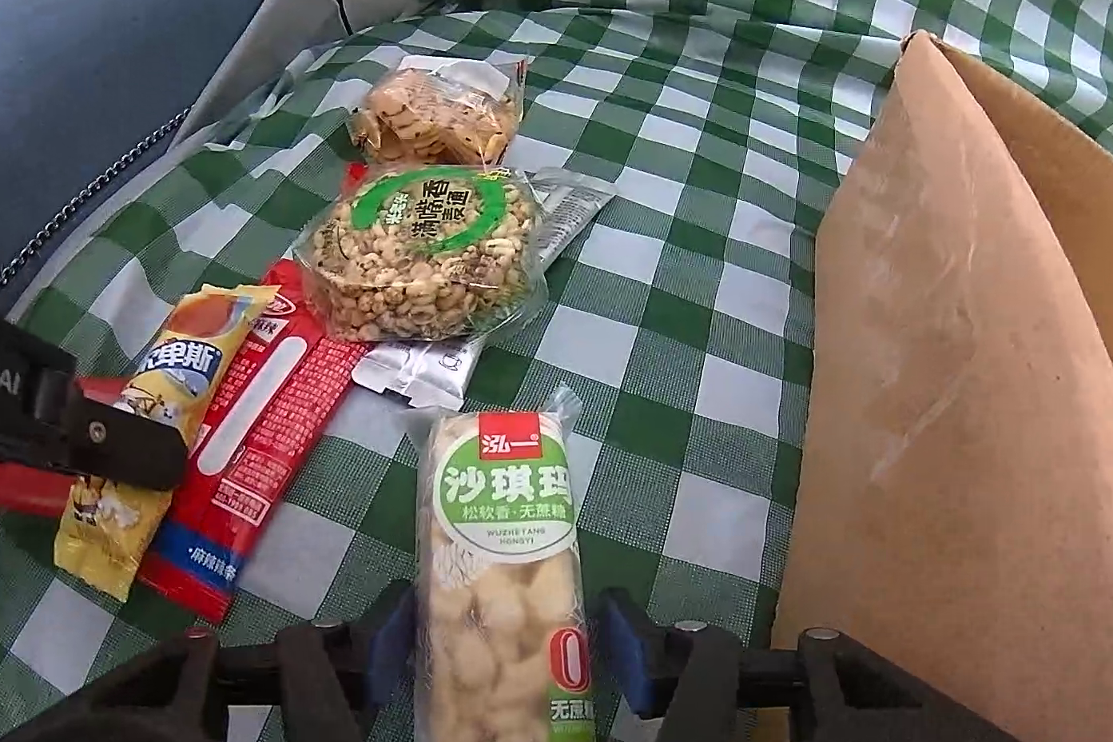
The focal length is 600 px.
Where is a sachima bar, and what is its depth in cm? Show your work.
Pixel: (503, 561)
Edge pixels: (417, 577), (580, 574)
Apparent span = sqrt((580 - 417)^2 + (577 - 574)^2) = 163 px
True span ≈ 3.7 cm
Distance from the camera = focal length * true span / apparent span = 600 * 3.7 / 163 = 13.6 cm
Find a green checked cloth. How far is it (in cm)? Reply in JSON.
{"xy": [683, 305], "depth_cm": 23.7}
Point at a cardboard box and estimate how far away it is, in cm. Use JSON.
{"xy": [979, 401], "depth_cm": 9.2}
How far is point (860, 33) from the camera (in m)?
0.298
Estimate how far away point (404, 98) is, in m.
0.238
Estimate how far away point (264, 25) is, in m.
0.261
